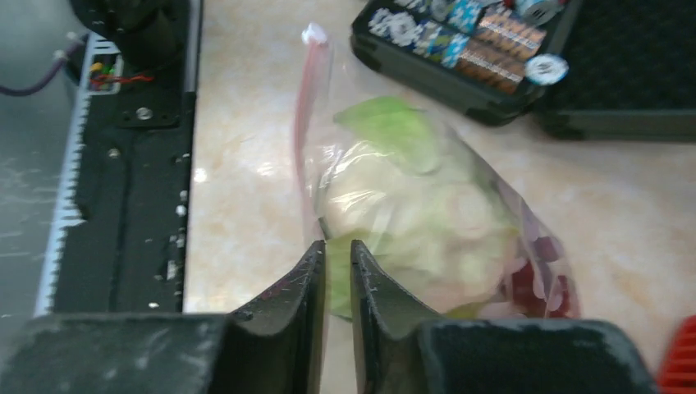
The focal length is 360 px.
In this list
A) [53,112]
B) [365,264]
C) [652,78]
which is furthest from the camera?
[53,112]

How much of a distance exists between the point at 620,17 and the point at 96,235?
0.608 metres

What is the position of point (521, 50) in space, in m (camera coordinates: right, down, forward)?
(0.189, -0.163, 0.384)

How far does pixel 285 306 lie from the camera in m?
0.081

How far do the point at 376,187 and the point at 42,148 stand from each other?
0.395m

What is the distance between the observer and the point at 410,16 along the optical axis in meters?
0.397

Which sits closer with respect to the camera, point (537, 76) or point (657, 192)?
point (537, 76)

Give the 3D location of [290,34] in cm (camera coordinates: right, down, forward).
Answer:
(-7.3, -21.0, 45.1)

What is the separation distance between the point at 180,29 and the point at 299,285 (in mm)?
451

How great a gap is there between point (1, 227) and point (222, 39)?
0.310m

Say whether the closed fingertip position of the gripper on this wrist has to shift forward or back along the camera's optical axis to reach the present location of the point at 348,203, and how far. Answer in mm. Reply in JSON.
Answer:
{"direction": "forward", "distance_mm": 36}

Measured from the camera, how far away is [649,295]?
1.185 feet

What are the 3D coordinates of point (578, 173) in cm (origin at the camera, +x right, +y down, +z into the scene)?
(26.4, -3.0, 40.4)

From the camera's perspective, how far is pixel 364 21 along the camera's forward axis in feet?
1.308

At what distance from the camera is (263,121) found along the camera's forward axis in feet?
1.341

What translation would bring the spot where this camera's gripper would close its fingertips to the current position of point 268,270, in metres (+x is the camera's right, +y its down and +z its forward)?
(-0.075, 0.050, 0.205)

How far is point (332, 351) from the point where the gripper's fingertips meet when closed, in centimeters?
21.9

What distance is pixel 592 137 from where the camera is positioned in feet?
1.137

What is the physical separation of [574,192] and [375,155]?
0.305 metres

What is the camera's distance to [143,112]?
39.2cm

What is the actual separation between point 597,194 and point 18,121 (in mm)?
652

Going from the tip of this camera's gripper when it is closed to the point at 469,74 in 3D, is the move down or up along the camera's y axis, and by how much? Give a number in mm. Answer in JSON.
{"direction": "up", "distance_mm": 154}

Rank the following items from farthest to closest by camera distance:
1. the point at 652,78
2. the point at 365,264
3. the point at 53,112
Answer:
1. the point at 53,112
2. the point at 652,78
3. the point at 365,264

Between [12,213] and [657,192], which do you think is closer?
[12,213]

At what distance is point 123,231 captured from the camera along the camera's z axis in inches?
13.99

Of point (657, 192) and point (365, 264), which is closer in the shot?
point (365, 264)

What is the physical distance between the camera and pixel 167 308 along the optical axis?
33.6cm
